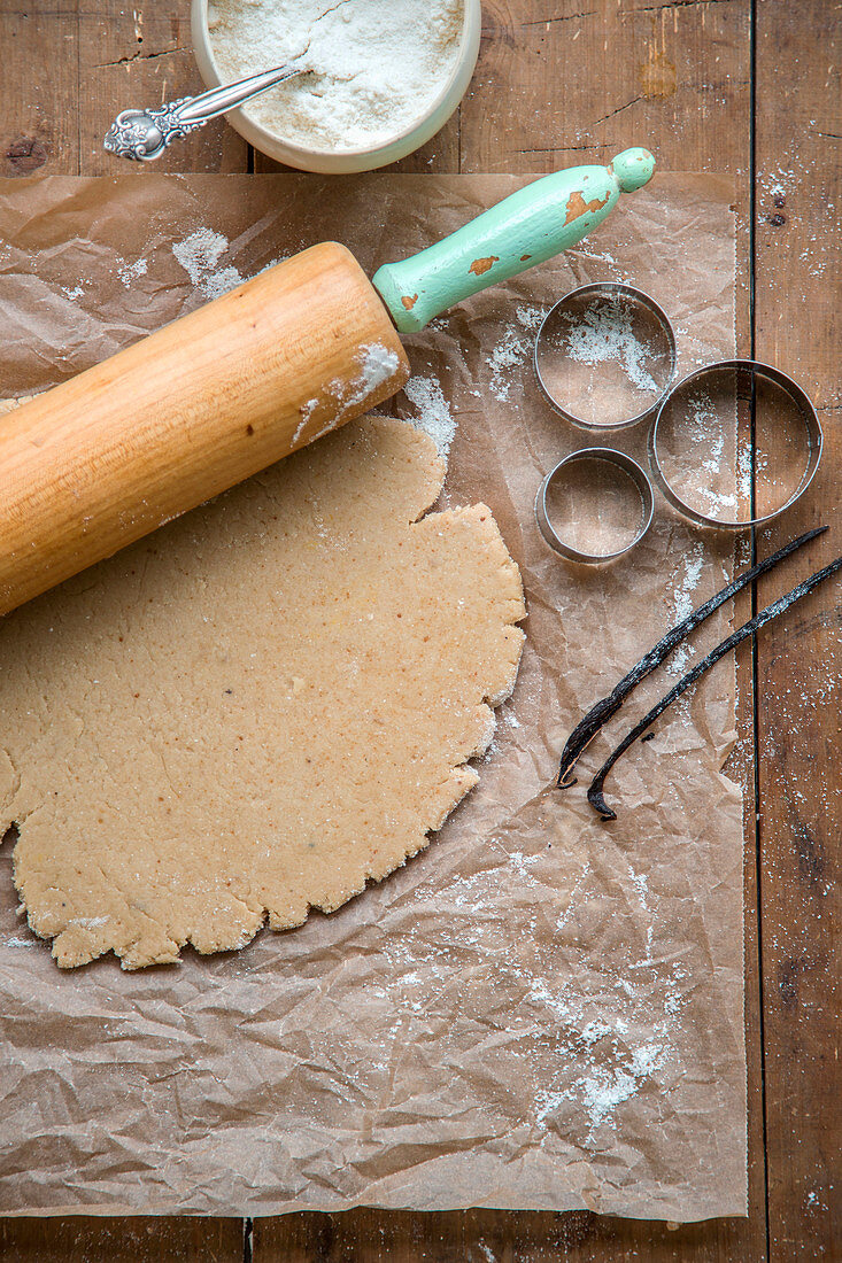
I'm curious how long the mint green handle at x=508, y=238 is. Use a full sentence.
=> At full length, the mint green handle at x=508, y=238 measures close to 10.8 centimetres.
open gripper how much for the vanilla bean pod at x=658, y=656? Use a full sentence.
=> The estimated width of the vanilla bean pod at x=658, y=656 is 0.6 centimetres.
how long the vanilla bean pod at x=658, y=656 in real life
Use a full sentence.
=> The actual length of the vanilla bean pod at x=658, y=656 is close to 14.5 centimetres.
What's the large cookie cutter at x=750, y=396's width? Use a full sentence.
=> A gripper closing on the large cookie cutter at x=750, y=396 needs an opening of about 6.6 centimetres.
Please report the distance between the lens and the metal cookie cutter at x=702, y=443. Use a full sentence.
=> The metal cookie cutter at x=702, y=443 sits 41.2 centimetres from the camera.
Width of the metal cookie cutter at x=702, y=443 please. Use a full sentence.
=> Side to side, the width of the metal cookie cutter at x=702, y=443 is about 6.6 centimetres.
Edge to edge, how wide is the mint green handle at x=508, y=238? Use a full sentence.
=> The mint green handle at x=508, y=238 measures 2.5 centimetres across.
